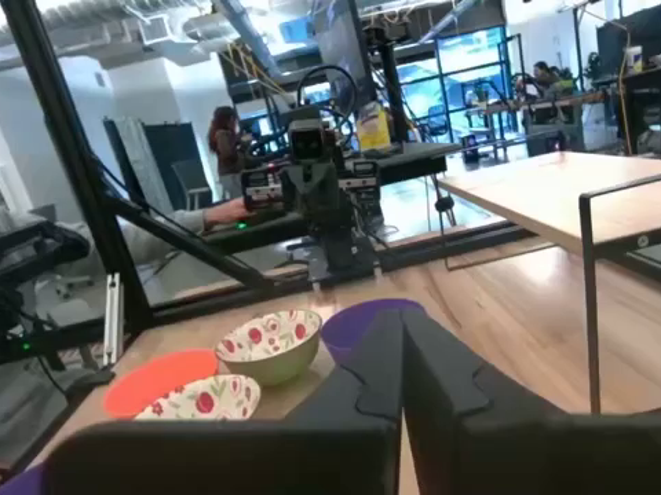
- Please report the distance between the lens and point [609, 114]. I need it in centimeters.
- ~333 cm.
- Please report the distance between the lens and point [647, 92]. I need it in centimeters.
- ~331 cm.
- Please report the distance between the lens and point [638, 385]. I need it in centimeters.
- ~36 cm.
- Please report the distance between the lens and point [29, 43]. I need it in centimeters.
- ~67 cm.
